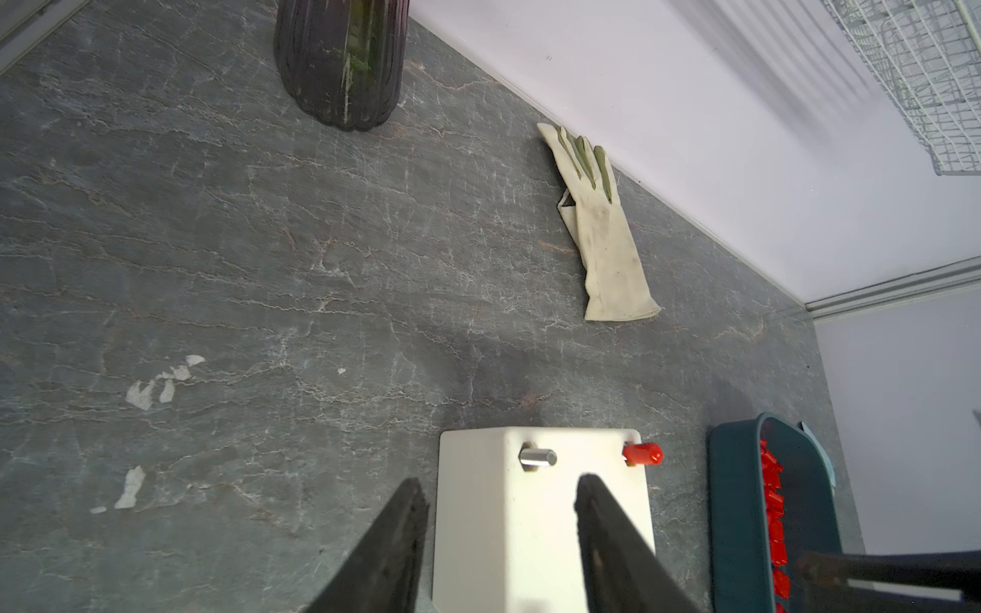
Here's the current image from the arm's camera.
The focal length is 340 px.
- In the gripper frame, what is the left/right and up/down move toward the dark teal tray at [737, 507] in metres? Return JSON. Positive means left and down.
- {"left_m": -0.262, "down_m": 0.265}
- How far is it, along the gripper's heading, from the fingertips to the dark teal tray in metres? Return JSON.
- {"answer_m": 0.176}
